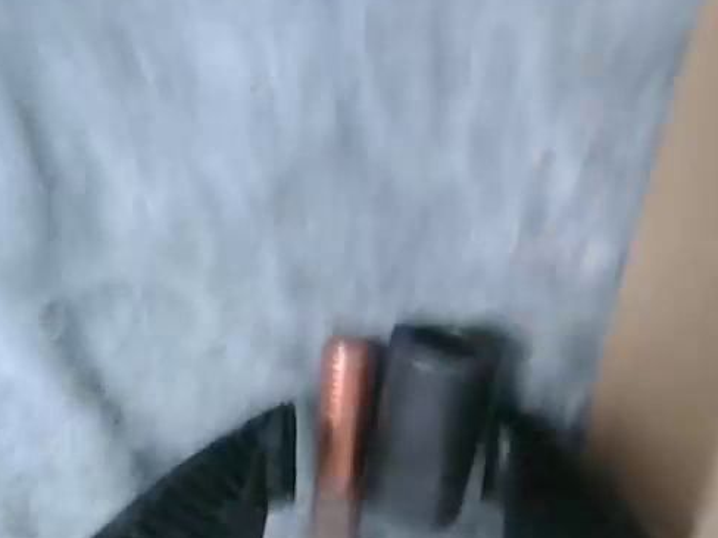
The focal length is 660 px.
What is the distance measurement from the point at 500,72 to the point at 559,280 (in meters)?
0.036

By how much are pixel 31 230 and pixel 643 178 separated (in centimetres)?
10.1

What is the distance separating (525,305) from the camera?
0.114 metres

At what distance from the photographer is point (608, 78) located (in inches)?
3.85

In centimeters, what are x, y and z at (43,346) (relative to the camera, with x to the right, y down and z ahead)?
(-5.8, 1.4, 12.3)

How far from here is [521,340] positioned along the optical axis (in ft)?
0.385

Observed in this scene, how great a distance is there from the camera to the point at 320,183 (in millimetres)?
106

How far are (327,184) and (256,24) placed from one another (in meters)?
0.026

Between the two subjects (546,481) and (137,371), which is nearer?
(546,481)

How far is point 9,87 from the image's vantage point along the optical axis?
103 mm

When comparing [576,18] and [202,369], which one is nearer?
[576,18]

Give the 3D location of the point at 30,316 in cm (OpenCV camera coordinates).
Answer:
(-5.9, 0.9, 12.0)

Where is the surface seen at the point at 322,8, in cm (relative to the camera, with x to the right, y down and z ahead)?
(-0.5, -3.7, 9.5)

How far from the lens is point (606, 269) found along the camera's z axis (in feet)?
0.366

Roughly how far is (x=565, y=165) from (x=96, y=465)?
0.107 m

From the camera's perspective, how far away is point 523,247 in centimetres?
11.0

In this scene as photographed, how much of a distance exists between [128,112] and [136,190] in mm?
13

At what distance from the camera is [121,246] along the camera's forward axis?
11.3cm

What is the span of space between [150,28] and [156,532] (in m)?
0.071

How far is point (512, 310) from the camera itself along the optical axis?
0.377 feet

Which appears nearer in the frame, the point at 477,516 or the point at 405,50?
the point at 405,50
